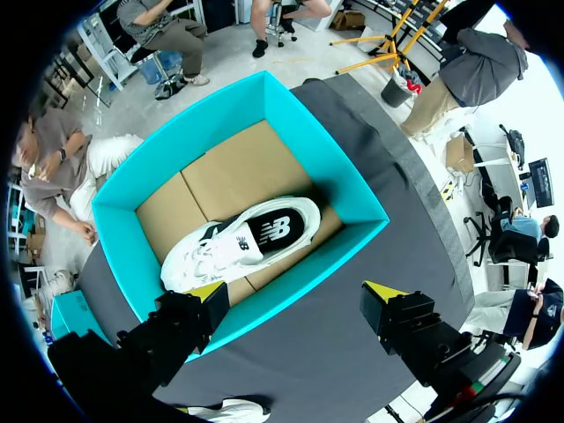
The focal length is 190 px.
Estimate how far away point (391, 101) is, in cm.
129.9
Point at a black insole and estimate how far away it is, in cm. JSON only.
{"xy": [277, 228], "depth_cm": 29.1}
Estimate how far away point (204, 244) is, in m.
0.239
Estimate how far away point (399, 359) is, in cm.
35.4
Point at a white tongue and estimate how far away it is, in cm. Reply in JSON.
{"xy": [238, 246], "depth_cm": 23.1}
